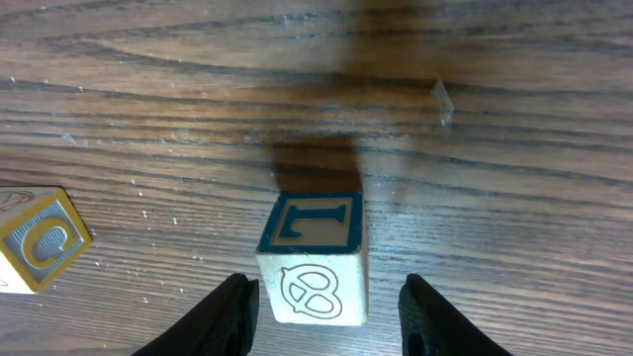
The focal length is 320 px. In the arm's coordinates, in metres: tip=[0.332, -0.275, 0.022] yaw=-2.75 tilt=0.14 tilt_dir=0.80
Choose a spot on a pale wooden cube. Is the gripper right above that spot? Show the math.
Pale wooden cube: pixel (313, 243)
Where the gripper would land: (314, 292)
Error right in the image ~ 0.000 m
Error up in the image ~ 0.017 m
Image right, in the arm's axes = (cos(yaw), sin(yaw)) = (cos(-2.75), sin(-2.75)) = (-0.924, -0.382)
Image up, in the arm's axes = (-sin(yaw), cos(yaw)) = (0.382, -0.924)
Move = error right * image right + error up * image up = 0.000 * (-0.924, -0.382) + 0.017 * (0.382, -0.924) = (0.006, -0.016) m
New position = tip + move = (0.332, -0.275) + (0.006, -0.016) = (0.338, -0.291) m
Distance to move = sqrt(0.006**2 + (-0.016)**2) = 0.017 m
Lined up (within 0.02 m)? 0.017 < 0.02, so yes
